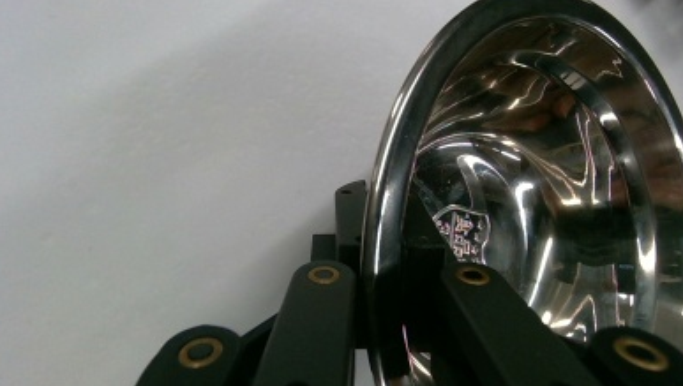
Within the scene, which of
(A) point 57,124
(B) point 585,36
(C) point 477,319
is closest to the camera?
(C) point 477,319

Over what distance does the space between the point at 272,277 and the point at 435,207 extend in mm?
71

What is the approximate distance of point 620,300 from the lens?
0.504 ft

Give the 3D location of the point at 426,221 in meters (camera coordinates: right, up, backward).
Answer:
(0.019, -0.006, -0.086)

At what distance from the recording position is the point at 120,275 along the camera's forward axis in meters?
0.139

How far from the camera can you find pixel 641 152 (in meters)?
0.148

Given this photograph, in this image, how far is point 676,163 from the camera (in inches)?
5.53

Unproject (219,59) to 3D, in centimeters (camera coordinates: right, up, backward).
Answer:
(-5.0, 5.5, -15.8)

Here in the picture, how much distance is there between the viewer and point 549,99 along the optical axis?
147mm

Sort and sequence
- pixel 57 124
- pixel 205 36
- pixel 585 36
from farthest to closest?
pixel 205 36
pixel 57 124
pixel 585 36

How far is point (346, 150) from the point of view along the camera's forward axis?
174 millimetres

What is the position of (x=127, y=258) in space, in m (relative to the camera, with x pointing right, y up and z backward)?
(-0.078, -0.024, -0.140)

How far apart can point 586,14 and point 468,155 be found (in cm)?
6.5

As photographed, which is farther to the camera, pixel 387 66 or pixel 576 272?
pixel 387 66

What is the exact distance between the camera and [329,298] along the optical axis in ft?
0.220

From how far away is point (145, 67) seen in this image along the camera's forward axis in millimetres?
148

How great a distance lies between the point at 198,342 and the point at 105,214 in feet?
0.336

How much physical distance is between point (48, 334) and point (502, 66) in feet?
0.583

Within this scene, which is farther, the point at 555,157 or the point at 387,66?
the point at 387,66

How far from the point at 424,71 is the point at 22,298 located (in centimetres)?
14.7

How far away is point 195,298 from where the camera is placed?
146 millimetres

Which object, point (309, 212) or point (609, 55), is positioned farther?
point (309, 212)

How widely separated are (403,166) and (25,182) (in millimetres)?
133
